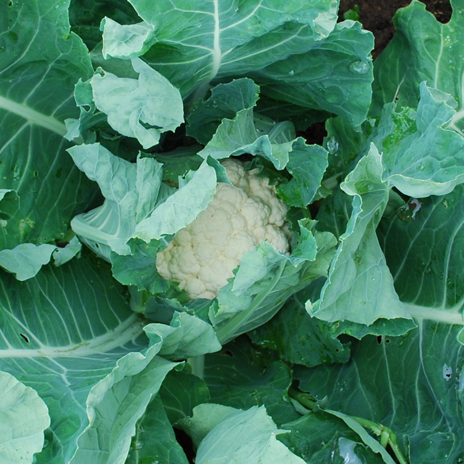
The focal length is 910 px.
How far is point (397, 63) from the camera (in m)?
1.046
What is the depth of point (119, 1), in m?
0.979
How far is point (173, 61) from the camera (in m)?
0.883
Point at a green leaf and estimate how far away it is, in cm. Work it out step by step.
Position in the image: (362, 259)
Edges: (358, 333), (372, 145)
Size in the image = sqrt((372 - 358)**2 + (333 - 145)**2) = 189 px
Real size ~ 18.0 cm
Distance from the camera = focal length * real size / size in the image = 910 * 18.0 / 189 = 86.7 cm
